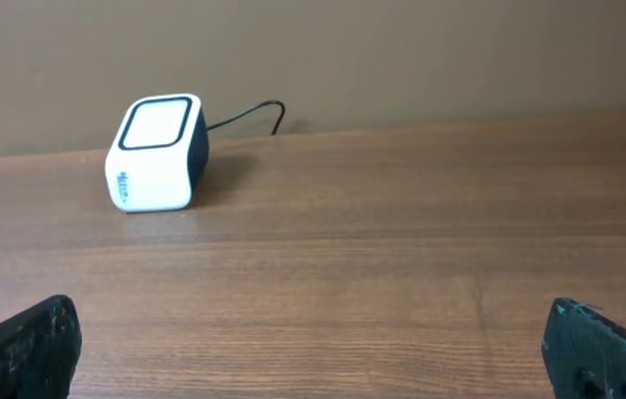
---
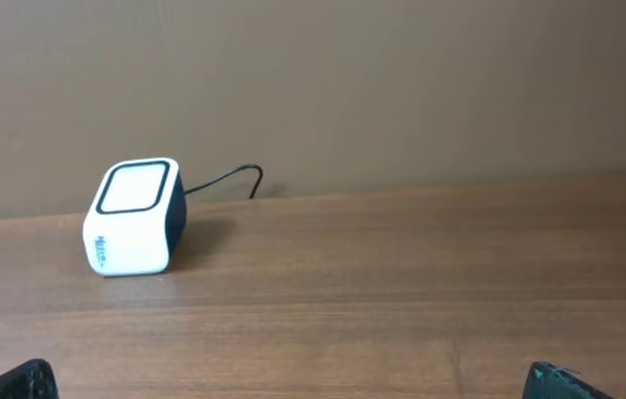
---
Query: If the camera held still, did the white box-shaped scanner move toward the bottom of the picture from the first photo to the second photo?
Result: yes
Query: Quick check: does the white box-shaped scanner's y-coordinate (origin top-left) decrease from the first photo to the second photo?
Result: no
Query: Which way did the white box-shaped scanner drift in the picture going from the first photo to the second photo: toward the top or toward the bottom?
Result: toward the bottom
